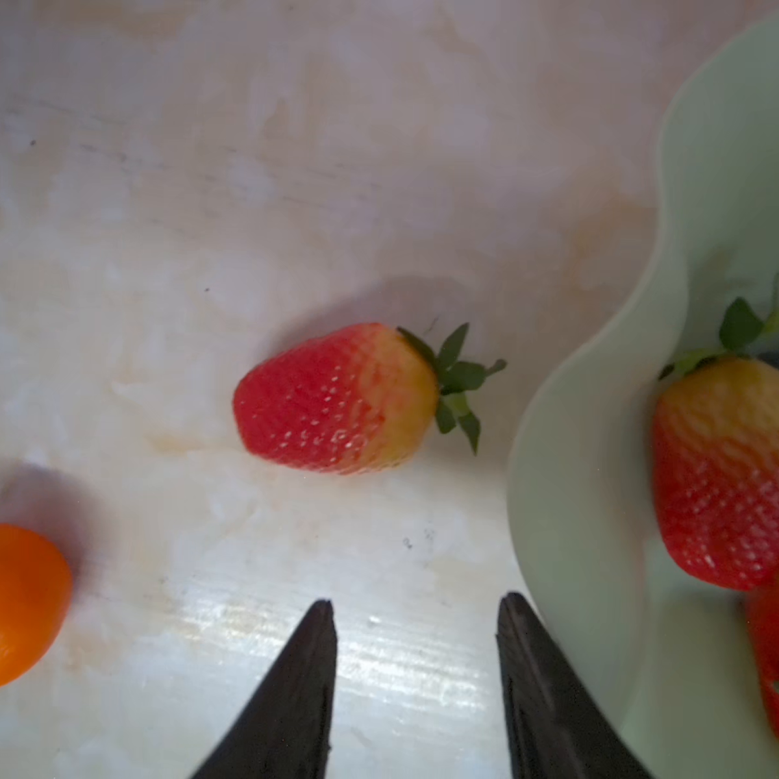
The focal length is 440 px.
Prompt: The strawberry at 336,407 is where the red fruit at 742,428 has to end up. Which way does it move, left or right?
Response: Left

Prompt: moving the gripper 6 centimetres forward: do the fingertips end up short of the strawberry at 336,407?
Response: Nope

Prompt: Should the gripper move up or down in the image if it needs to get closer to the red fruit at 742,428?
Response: Up

